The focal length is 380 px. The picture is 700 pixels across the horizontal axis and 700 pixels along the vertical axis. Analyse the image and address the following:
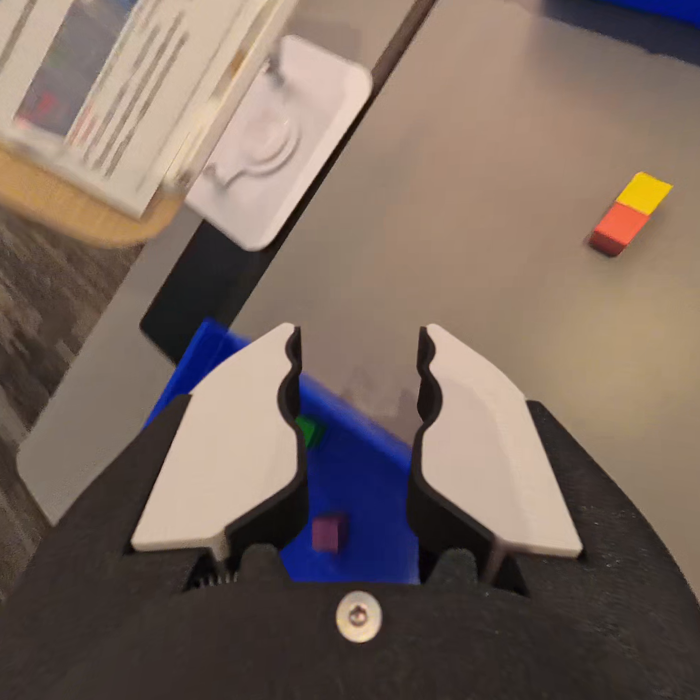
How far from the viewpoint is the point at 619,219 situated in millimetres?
274

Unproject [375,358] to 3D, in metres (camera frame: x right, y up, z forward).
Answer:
(0.026, -0.008, 0.360)

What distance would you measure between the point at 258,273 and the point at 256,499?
381 millimetres

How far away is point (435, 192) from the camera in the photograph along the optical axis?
35.7 centimetres

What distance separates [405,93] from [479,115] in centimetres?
8.2

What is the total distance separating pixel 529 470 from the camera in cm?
7.3

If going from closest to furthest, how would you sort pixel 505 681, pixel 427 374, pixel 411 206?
pixel 505 681, pixel 427 374, pixel 411 206

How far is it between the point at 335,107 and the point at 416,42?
10.0cm

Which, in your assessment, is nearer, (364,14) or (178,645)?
(178,645)

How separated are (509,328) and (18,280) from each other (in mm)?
2311

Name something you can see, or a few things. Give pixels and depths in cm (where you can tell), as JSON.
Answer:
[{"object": "purple cube", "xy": [327, 532], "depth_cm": 32.7}, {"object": "green cube", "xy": [310, 430]}, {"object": "red cube", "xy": [619, 227], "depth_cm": 27.3}, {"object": "yellow cube", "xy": [644, 193], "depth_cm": 26.9}]

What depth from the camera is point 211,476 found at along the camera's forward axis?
2.87 inches

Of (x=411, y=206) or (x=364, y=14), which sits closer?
(x=411, y=206)

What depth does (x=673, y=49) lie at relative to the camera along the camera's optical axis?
0.294 metres

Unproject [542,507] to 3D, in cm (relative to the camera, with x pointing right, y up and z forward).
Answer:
(3.5, -2.8, 6.7)

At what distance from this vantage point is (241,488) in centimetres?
7.1

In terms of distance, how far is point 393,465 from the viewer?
1.117ft

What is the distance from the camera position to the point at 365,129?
1.287 feet
